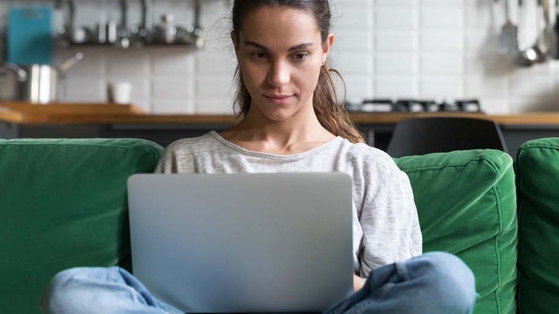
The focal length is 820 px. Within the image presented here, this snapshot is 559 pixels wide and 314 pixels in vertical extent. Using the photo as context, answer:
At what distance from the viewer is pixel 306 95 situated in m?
1.63

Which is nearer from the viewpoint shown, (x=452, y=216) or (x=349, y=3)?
(x=452, y=216)

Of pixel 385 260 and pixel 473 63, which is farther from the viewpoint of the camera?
pixel 473 63

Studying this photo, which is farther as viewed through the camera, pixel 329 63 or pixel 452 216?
pixel 329 63

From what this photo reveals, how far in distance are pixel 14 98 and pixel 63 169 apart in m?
2.82

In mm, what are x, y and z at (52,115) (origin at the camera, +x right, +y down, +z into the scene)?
(-1072, -194, 3873)

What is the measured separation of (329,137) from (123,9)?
9.66ft

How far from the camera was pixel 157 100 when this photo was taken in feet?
14.5

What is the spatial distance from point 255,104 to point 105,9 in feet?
9.65

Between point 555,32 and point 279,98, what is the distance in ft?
10.4

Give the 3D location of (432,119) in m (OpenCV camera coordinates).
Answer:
(0.50, -0.12, 2.65)

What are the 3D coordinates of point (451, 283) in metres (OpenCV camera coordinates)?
(0.25, 0.19, 1.20)

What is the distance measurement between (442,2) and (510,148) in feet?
3.61

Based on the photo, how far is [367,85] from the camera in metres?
4.40

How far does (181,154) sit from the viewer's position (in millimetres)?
1651

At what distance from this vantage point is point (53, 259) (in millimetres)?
1549

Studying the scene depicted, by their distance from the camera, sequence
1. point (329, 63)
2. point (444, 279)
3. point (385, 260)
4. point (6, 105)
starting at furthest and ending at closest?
point (6, 105)
point (329, 63)
point (385, 260)
point (444, 279)

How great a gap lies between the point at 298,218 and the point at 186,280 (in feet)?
0.69

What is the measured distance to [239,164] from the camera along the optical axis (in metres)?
1.63

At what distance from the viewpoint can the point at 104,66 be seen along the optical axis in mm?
4445

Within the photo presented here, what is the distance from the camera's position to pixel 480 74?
441 cm

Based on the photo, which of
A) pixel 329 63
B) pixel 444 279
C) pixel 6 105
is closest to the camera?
pixel 444 279

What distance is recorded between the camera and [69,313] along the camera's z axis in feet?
3.98
